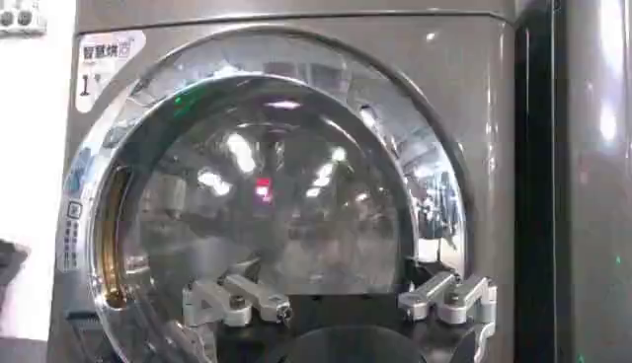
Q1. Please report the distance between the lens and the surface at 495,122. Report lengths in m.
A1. 0.420m

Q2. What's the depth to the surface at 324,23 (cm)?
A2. 47.4cm

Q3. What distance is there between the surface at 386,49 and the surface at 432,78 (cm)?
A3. 7.5cm

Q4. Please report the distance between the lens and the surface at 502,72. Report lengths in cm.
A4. 42.7cm

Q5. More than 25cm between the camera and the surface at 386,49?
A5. Yes

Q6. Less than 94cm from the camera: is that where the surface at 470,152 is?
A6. Yes

